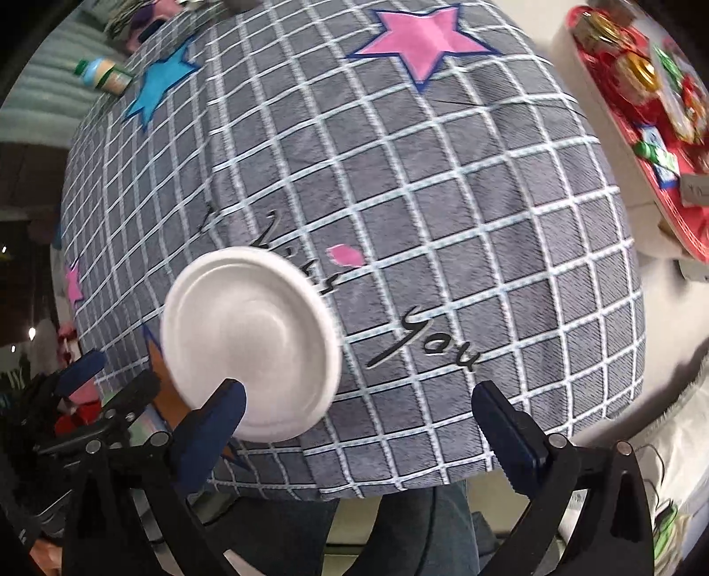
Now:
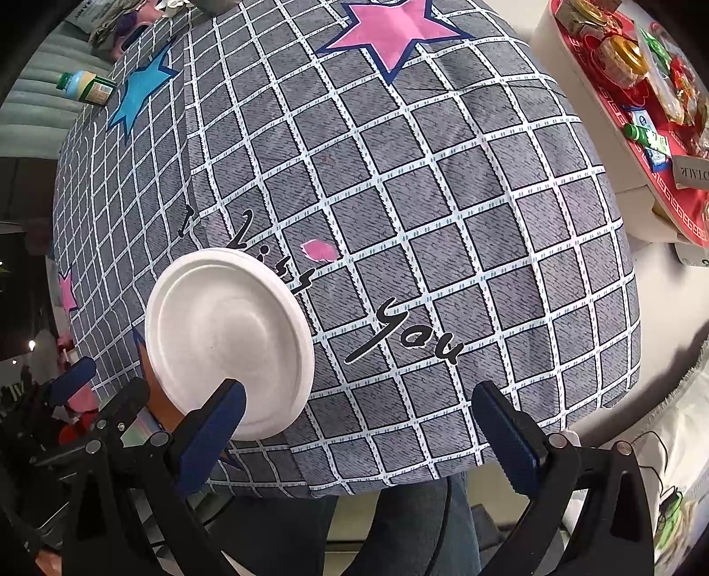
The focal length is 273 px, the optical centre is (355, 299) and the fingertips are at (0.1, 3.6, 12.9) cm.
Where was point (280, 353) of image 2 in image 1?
[302, 355]
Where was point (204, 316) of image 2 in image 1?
[222, 315]
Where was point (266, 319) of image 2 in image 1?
[289, 321]
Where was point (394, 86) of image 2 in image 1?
[424, 97]
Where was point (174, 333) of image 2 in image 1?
[192, 331]
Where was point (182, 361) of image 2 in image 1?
[197, 360]
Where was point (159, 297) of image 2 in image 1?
[179, 294]
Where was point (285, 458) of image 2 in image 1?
[296, 460]
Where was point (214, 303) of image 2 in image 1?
[236, 303]
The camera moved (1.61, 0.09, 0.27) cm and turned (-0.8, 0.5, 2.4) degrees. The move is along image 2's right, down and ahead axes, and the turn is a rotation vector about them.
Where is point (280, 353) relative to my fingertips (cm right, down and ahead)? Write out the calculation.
Match in image 1: (302, 355)
Lens distortion: small
With the camera's turn undone = (302, 355) rotated by (0.8, -0.5, -2.4) degrees = (302, 353)
Shift in x = 302 - 280 = 22 px
Pixels from centre = 302 - 355 = -53 px
Depth = (focal length * move right - pixels from centre * move ahead) / shift = (273 * 1.61 - (-53) * 0.27) / 22 = (439.53 - (-14.31)) / 22 = 453.84 / 22 = 20.6 cm
Right of the camera ≈ -5.9 cm
Down from the camera ≈ 4.3 cm
From the fingertips = (right, down, depth) - fingertips = (-5.9, 4.3, 20.6) - (0.1, 3.6, 12.9) = (-6.0, 0.7, 7.7) cm
Would closing now pinch that exact spot? no
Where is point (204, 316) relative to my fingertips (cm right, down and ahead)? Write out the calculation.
Match in image 1: (222, 315)
Lens distortion: too large to triangulate
Estimated depth ≈ 20.4 cm
Right of the camera ≈ -12.8 cm
Down from the camera ≈ 1.5 cm
From the fingertips = (right, down, depth) - fingertips = (-12.8, 1.5, 20.4) - (0.1, 3.6, 12.9) = (-12.9, -2.1, 7.5) cm
Would closing now pinch that exact spot? no
